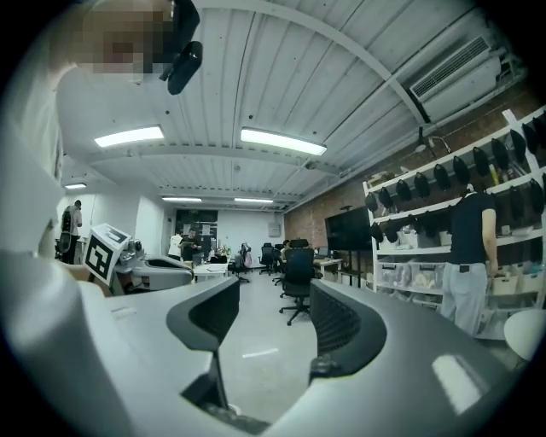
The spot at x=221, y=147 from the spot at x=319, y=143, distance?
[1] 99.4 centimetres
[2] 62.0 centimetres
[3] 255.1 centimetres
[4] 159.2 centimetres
4
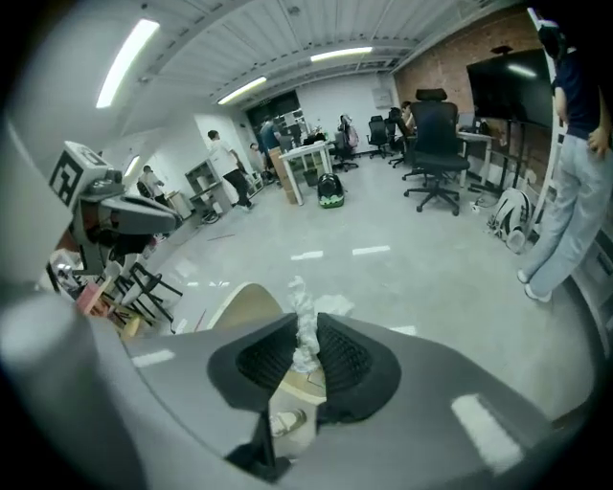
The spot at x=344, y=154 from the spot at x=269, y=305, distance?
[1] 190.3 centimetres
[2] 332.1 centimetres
2
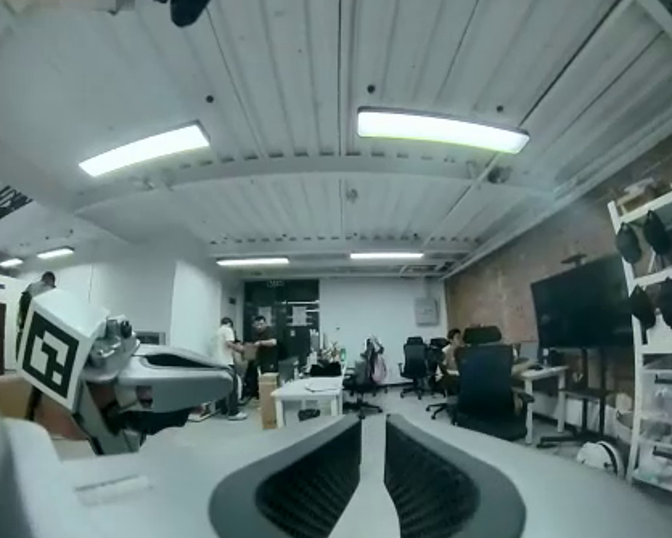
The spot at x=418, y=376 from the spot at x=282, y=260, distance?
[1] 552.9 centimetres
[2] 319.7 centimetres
2
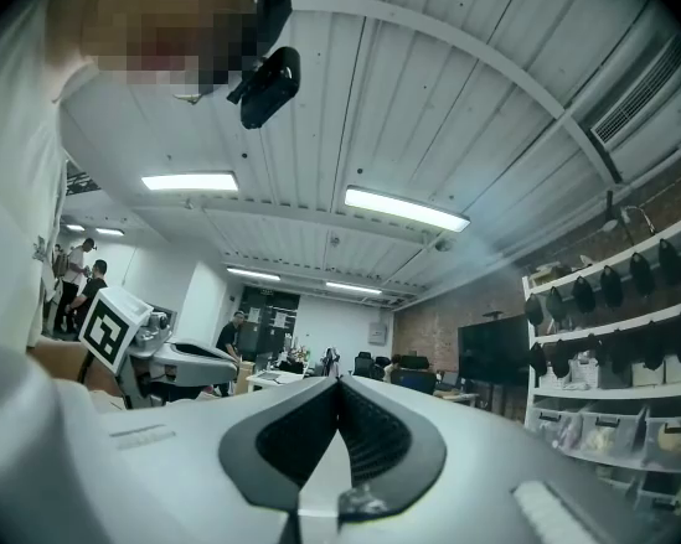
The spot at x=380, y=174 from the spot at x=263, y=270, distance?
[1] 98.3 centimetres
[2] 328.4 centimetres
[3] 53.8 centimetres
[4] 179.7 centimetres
2
